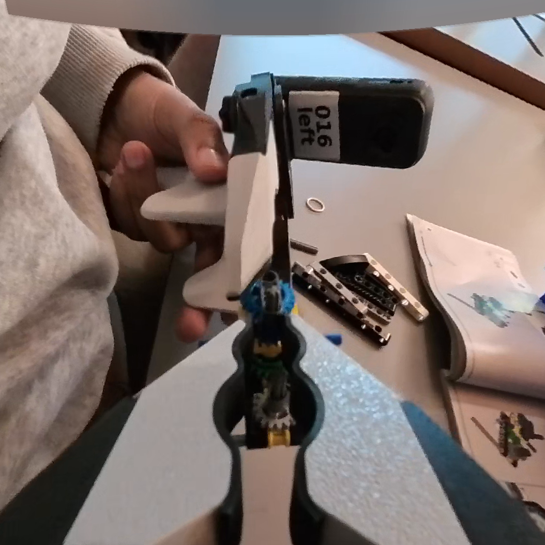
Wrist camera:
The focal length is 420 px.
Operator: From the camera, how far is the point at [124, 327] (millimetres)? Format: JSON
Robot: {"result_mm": 239}
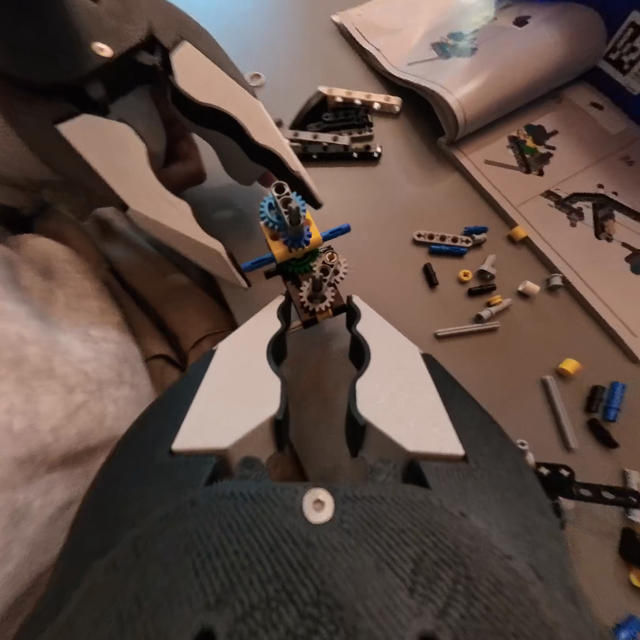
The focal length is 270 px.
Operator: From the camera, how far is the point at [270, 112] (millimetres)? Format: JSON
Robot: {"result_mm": 231}
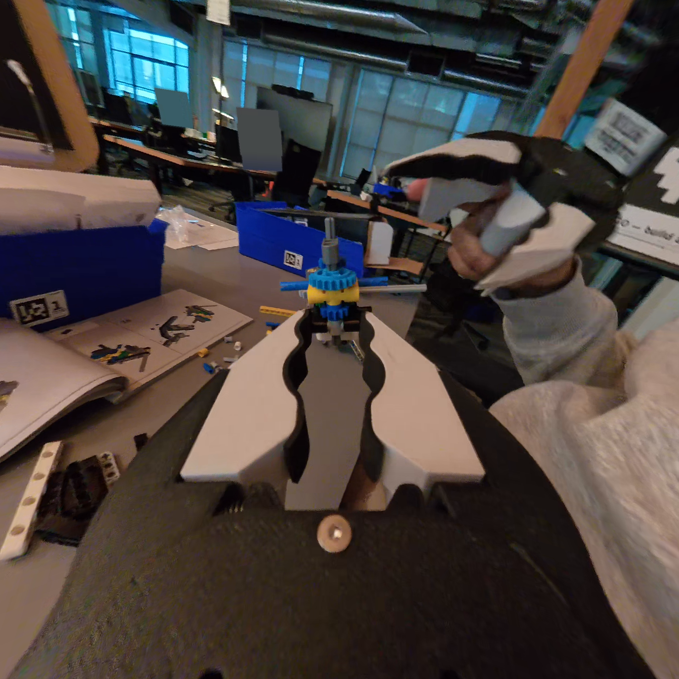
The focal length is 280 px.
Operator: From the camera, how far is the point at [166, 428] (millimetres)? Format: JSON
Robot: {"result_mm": 74}
